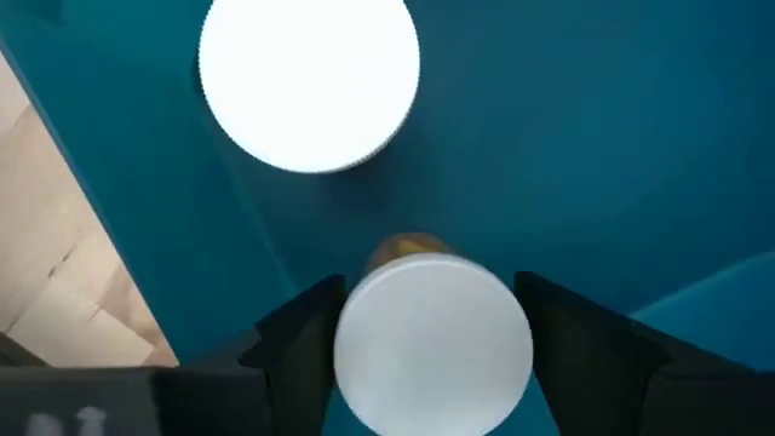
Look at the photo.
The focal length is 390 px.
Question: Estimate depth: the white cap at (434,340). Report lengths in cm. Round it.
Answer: 9 centimeters

